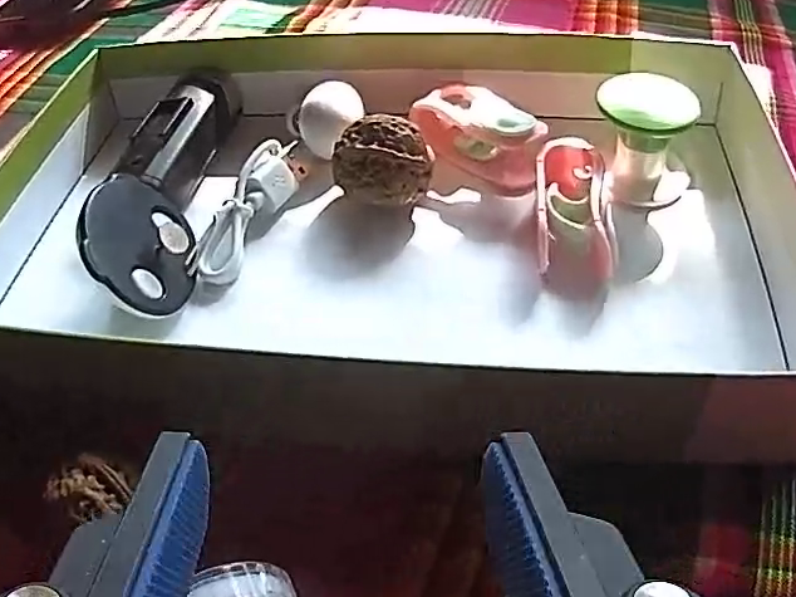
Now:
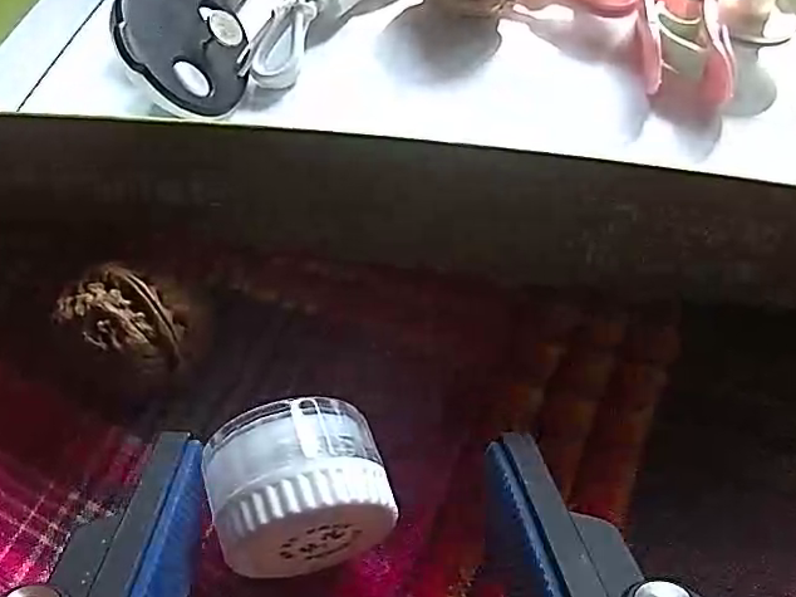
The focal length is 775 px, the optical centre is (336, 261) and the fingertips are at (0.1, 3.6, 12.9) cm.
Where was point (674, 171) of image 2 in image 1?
[532, 371]
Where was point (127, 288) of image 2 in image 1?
[100, 475]
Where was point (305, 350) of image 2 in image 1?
[241, 525]
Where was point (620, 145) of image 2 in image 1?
[509, 330]
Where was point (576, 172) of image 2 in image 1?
[452, 376]
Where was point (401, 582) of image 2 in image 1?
out of view
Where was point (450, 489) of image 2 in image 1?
out of view
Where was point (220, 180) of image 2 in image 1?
[170, 383]
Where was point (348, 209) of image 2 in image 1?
[277, 400]
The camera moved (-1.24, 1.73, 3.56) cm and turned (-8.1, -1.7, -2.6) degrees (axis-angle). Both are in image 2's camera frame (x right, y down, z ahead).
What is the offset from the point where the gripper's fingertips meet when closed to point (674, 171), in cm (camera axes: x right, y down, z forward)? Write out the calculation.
Match in image 1: (532, 371)
Lens distortion: too large to triangulate
Depth by eye: about 11.8 cm
Right of the camera: about 5.6 cm
Down from the camera: about -1.5 cm
Offset = (right, down, depth) - fingertips = (5.6, -1.5, 11.8) - (0.1, 3.6, 12.9) = (5.5, -5.1, -1.1) cm
Is that point where the fingertips would close? no
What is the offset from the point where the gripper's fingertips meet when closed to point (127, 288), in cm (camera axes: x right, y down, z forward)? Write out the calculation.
Match in image 1: (100, 475)
Lens distortion: too large to triangulate
Depth by eye: about 13.4 cm
Right of the camera = (x - centre x) * depth / focal length = (127 - 336) * 13.4 / 775 = -3.6 cm
Down from the camera = (y - centre y) * depth / focal length = (288 - 261) * 13.4 / 775 = 0.5 cm
Offset = (right, down, depth) - fingertips = (-3.6, 0.5, 13.4) - (0.1, 3.6, 12.9) = (-3.7, -3.1, 0.5) cm
Is that point where the fingertips would close? no
